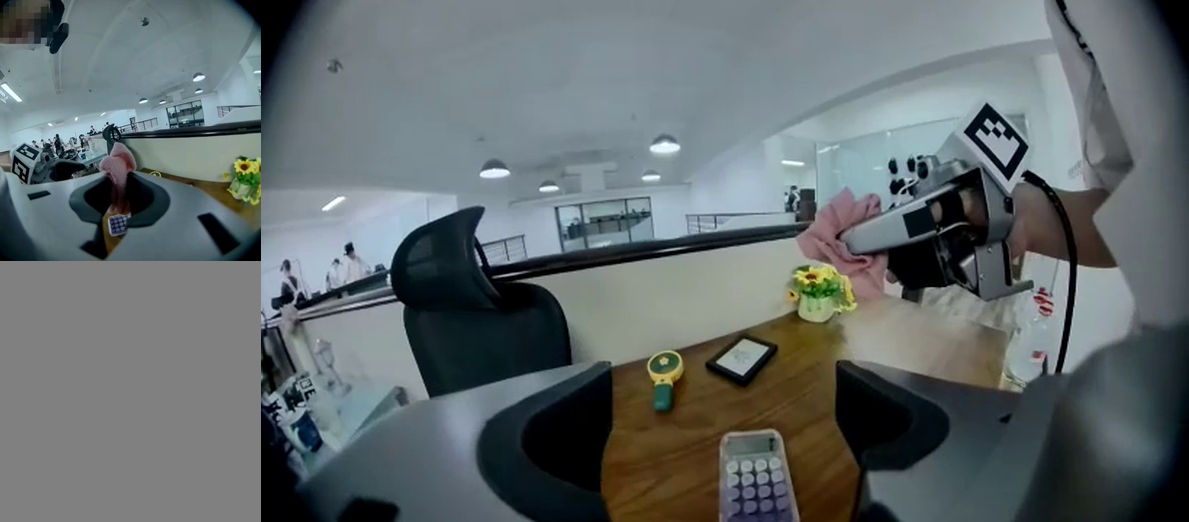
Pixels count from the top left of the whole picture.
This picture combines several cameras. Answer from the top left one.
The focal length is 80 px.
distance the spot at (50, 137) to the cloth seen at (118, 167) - 5.96 m
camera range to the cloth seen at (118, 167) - 0.08 m
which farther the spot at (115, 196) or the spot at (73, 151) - The spot at (73, 151)
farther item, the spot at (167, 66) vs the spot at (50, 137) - The spot at (50, 137)
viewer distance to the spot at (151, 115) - 6.69 m
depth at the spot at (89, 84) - 3.07 m
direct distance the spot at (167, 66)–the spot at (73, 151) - 4.64 m
